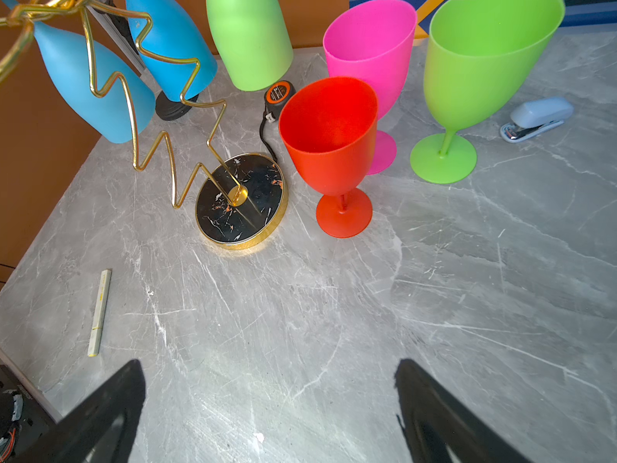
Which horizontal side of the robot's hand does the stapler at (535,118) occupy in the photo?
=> Right.
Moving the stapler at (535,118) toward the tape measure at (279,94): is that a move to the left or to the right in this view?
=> Left.
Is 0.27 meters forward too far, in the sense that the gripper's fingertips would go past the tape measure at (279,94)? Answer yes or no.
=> No.
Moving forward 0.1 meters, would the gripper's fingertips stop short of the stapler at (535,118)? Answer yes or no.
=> Yes.
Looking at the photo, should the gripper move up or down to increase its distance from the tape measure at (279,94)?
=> Down.
